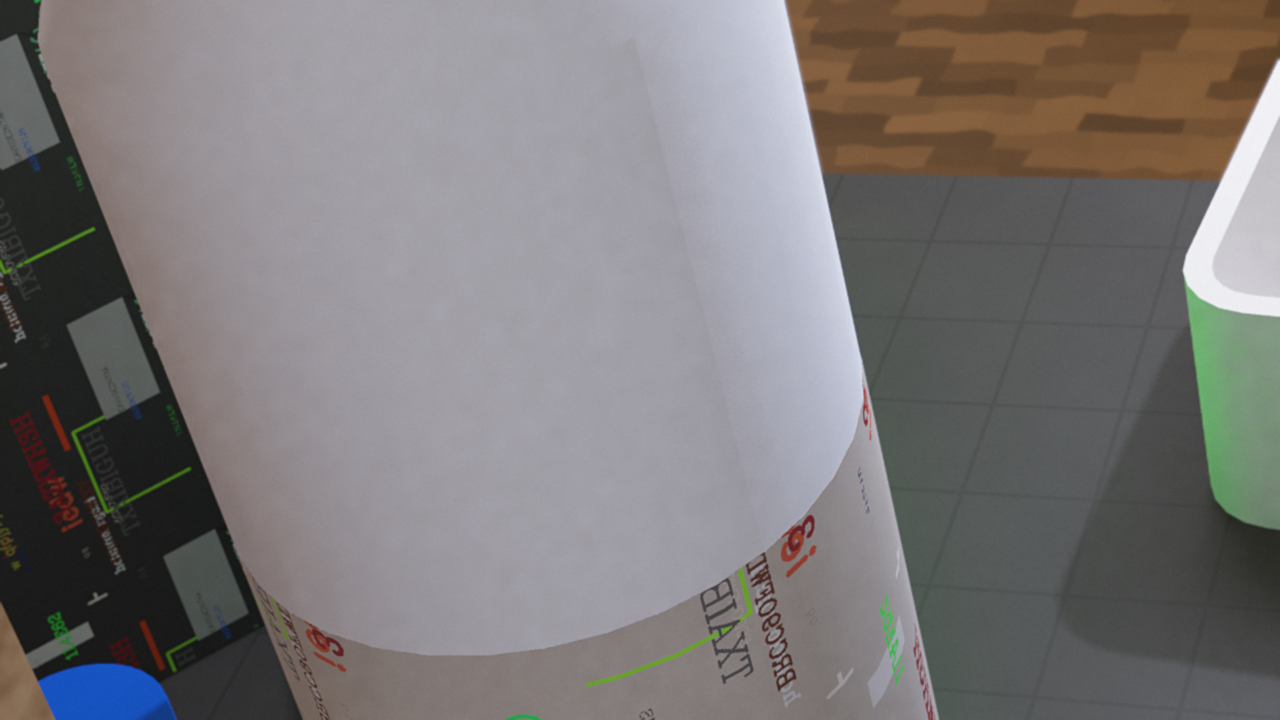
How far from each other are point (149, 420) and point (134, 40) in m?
0.261

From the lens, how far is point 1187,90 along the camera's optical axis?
1887 mm

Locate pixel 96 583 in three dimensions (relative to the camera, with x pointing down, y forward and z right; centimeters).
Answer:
(4.4, 60.1, -10.8)

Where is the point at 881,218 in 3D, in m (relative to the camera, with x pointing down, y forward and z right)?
(-0.032, 0.693, 0.055)

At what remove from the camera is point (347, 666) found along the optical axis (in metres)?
0.387

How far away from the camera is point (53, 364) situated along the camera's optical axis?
57.3 centimetres

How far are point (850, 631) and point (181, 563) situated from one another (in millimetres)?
242

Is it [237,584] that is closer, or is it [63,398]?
[63,398]

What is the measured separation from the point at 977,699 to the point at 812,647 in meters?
0.182

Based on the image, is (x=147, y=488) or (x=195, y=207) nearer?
(x=195, y=207)

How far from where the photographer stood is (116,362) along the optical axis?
1.903ft

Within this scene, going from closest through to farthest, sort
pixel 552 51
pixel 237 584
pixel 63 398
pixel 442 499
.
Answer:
1. pixel 552 51
2. pixel 442 499
3. pixel 63 398
4. pixel 237 584

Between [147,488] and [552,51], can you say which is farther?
[147,488]

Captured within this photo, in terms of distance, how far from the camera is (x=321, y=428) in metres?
0.356

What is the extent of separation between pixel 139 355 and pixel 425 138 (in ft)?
0.871

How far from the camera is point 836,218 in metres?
0.697

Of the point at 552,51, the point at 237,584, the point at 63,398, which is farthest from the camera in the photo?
the point at 237,584

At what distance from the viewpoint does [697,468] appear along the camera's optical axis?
0.366 meters

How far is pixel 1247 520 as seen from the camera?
589 millimetres

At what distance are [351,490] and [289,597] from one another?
3.0 centimetres

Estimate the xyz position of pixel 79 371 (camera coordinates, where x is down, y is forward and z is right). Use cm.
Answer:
(0.2, 57.7, -10.7)

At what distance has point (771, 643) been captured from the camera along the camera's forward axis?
387 mm

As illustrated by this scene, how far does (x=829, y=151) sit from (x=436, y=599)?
1563 mm
